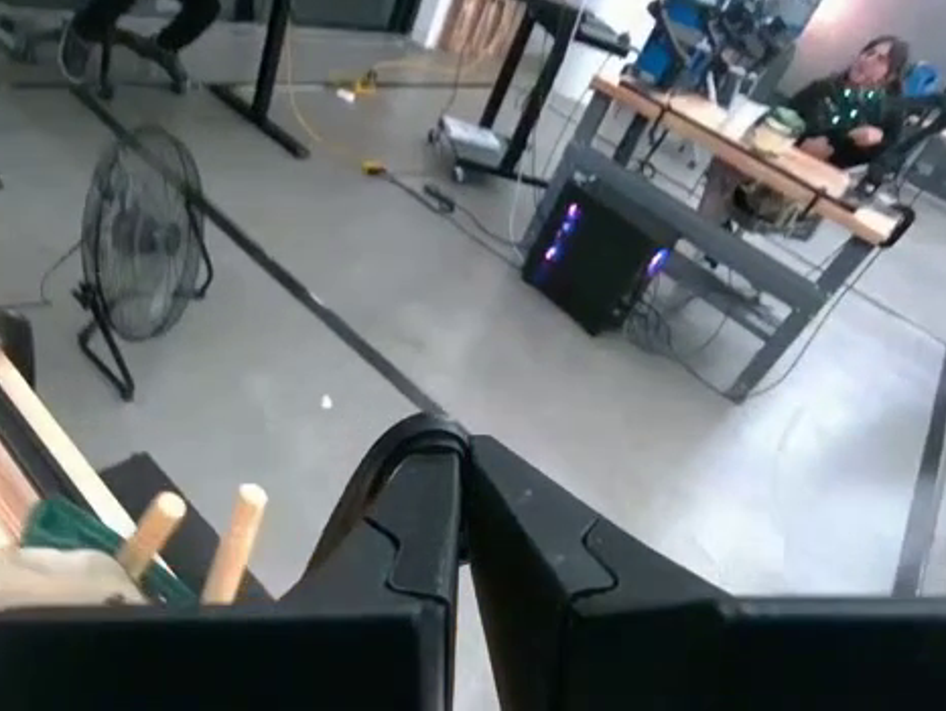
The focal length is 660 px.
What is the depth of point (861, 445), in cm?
281.3
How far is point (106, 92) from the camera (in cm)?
298.0
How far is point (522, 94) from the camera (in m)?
4.152
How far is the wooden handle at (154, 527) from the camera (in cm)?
35.2
